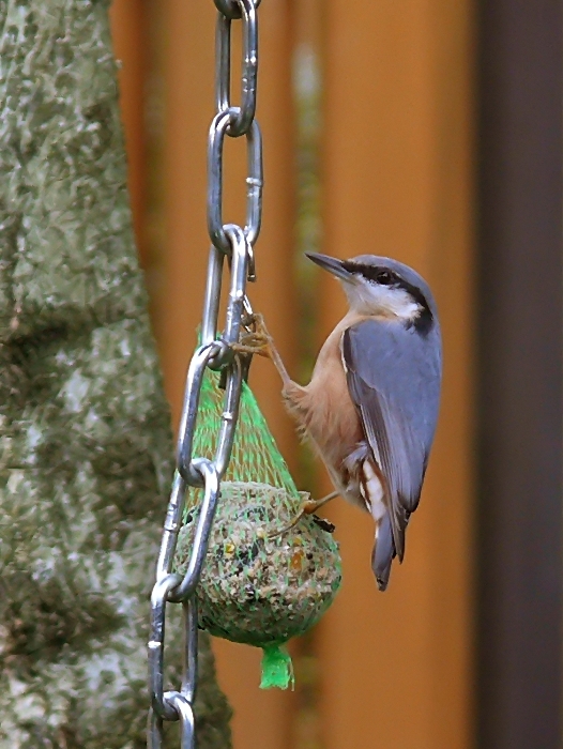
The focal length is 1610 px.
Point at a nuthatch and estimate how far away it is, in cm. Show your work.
Location: (376, 394)
Opposite edges: (373, 256), (382, 590)
Size in pixels = √((382 - 373)² + (590 - 256)²) = 334 px
Real size ≈ 13.9 cm
Distance from the camera = focal length · real size / size in pixels = 1610 · 13.9 / 334 = 67.0 cm
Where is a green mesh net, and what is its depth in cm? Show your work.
Location: (249, 546)
Opposite edges: (213, 372), (284, 687)
Size in pixels = √((284 - 213)² + (687 - 372)²) = 323 px
Real size ≈ 11.5 cm
Distance from the camera = focal length · real size / size in pixels = 1610 · 11.5 / 323 = 57.3 cm
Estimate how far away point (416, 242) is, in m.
0.770
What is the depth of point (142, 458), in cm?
65.4
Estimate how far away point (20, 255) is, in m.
0.640
